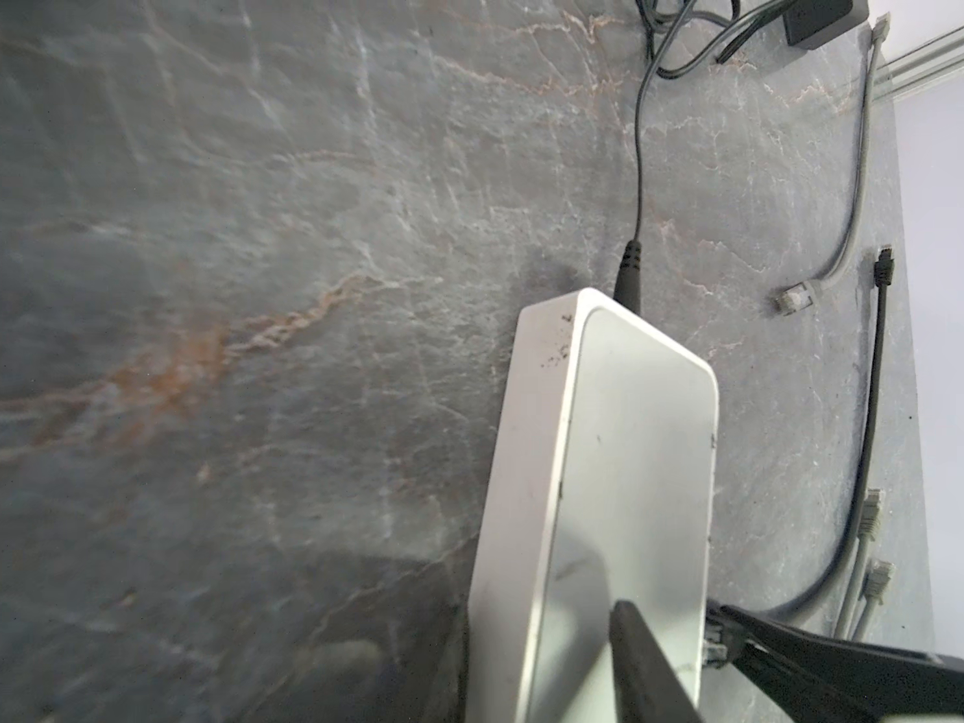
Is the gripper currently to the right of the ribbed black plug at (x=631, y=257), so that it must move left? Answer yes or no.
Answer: no
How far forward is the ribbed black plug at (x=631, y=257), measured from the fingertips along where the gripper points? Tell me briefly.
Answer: 3.0 inches forward.
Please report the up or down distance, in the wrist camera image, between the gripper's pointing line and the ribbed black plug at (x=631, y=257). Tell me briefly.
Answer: Offset is 2.3 inches up.
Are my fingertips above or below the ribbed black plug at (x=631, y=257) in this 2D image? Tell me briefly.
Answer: The fingertips appear below the ribbed black plug at (x=631, y=257) in the 2D image.
